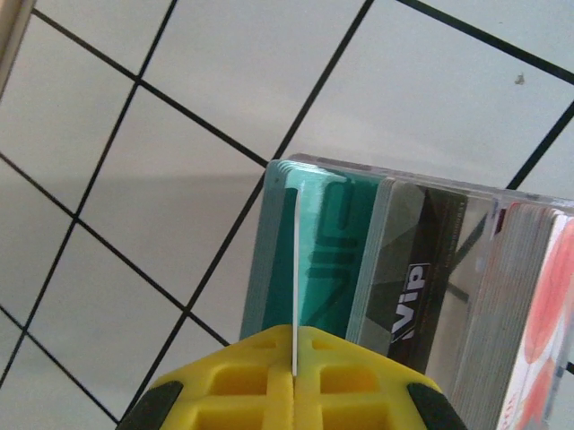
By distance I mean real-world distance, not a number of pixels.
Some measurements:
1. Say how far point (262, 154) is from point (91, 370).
It comes to 18.9 cm.
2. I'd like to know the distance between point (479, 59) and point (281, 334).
Estimated: 14.7 cm.
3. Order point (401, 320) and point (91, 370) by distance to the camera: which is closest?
Closer: point (401, 320)
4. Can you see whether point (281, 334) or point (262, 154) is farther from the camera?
point (262, 154)
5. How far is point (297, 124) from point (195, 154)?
Best guess: 6.2 cm.
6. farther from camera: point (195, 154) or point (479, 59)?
Point (195, 154) is further.
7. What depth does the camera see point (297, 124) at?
Estimated at 18.2 cm.
